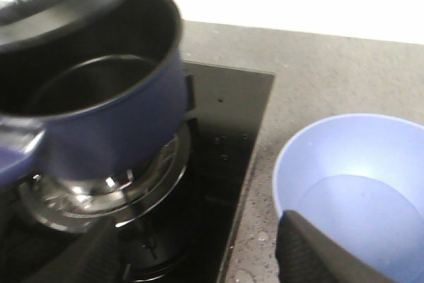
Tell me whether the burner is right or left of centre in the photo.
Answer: left
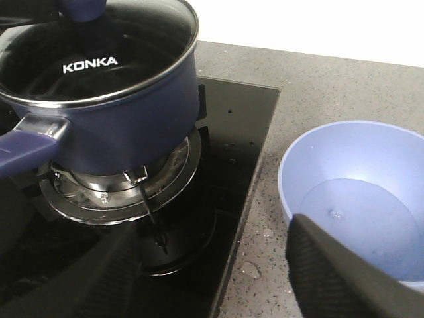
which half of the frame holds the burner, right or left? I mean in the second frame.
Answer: left
